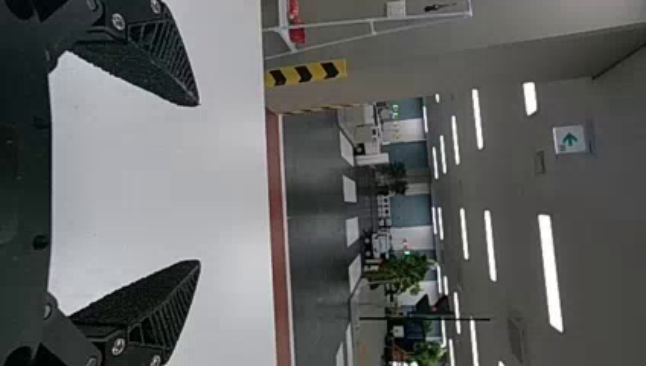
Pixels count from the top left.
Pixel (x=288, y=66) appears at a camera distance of 2.31 meters.
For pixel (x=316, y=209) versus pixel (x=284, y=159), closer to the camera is pixel (x=284, y=159).
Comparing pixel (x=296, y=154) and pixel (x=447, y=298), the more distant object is pixel (x=447, y=298).
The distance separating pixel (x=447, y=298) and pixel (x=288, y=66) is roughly 5.55 meters.
